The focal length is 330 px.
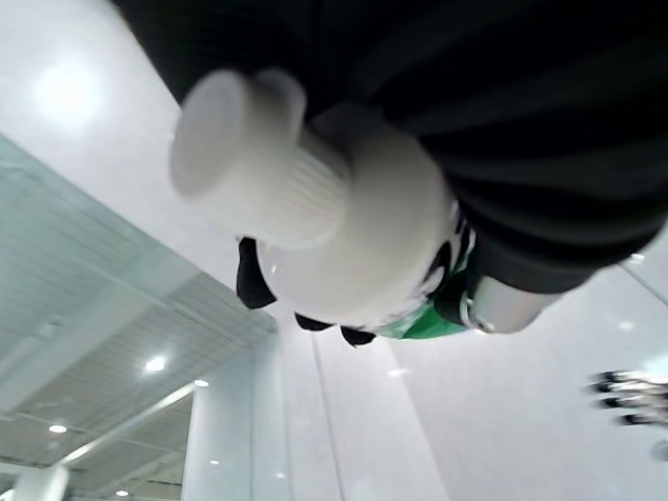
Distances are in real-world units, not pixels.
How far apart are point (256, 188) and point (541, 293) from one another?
0.086 m

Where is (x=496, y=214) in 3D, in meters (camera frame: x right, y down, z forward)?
(0.035, -0.008, 0.070)

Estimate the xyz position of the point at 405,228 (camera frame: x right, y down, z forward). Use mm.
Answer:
(18, -5, 81)

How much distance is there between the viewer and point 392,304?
0.093 meters

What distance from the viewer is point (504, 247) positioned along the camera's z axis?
7.8 cm

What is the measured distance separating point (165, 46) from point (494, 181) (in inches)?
3.24

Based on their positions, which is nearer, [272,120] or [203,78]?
[272,120]

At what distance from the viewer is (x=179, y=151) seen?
72 millimetres

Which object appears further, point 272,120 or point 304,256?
point 304,256

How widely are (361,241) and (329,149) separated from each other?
0.025 meters

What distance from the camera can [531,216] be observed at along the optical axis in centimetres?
6.4

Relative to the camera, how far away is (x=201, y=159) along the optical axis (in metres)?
0.065

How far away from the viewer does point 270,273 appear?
0.112 meters

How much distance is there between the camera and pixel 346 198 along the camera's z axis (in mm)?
85

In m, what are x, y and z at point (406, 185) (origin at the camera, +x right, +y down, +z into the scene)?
(0.018, -0.016, 0.083)

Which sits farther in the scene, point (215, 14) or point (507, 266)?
point (507, 266)

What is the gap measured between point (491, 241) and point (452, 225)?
0.012 meters

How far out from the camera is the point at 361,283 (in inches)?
3.56

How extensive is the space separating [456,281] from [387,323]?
1.27 inches

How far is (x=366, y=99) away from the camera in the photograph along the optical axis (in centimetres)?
7.1

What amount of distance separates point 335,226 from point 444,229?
0.029 m
